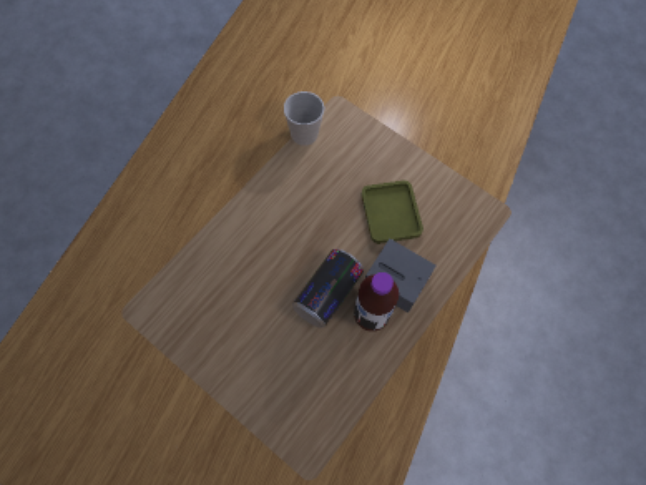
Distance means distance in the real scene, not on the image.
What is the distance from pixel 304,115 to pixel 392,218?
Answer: 26.6 cm
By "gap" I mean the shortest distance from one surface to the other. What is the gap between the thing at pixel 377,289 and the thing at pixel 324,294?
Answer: 1.8 cm
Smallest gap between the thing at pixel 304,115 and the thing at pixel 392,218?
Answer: 13.8 cm
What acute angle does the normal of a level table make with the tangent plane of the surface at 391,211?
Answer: 90°
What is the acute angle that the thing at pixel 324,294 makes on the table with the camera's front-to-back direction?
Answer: 32°
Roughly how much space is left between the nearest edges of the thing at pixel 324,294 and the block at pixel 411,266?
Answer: 0.9 cm
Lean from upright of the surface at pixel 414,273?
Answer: 90°
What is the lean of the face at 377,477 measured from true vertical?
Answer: 90°
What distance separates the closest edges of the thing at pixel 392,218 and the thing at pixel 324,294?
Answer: 6.6 cm
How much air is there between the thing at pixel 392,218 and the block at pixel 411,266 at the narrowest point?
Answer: 1.5 cm
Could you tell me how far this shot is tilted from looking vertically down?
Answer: 23°
